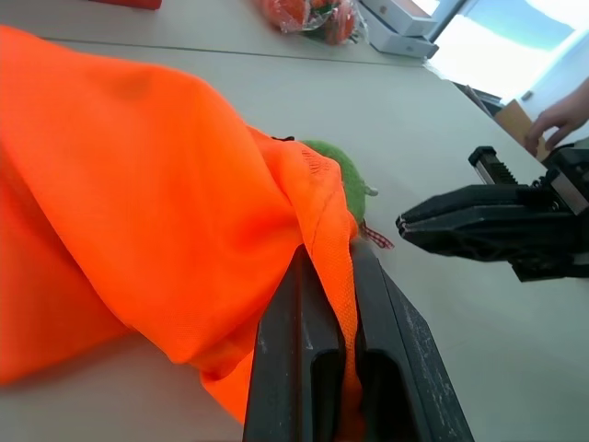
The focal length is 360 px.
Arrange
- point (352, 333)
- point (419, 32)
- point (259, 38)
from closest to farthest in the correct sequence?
point (352, 333) < point (259, 38) < point (419, 32)

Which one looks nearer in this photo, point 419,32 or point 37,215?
point 37,215

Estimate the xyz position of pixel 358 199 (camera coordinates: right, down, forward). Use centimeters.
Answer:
(3.8, -1.4, 21.8)

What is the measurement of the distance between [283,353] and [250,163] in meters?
0.064

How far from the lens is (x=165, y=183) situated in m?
0.120

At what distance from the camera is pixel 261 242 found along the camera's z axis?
0.104m

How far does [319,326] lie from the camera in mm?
64

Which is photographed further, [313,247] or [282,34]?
[282,34]

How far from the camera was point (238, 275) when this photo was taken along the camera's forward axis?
106 mm

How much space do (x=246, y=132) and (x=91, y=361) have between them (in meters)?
0.087

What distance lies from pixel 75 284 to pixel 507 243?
0.164 metres

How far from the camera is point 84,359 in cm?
11.2

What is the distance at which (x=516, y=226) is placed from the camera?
15.3 centimetres

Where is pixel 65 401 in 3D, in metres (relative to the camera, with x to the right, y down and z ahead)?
(-0.066, 0.052, 0.104)

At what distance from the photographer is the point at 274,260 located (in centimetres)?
10.2

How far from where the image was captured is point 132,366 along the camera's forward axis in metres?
0.115

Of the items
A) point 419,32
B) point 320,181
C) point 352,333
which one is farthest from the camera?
point 419,32

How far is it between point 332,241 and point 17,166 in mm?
102

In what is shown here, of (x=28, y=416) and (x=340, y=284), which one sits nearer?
(x=340, y=284)

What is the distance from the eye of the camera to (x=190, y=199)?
4.61 inches

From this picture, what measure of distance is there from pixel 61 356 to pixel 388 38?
1.820 feet

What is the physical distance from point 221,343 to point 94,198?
0.197ft

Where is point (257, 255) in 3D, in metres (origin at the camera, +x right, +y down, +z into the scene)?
(-0.011, 0.009, 0.105)
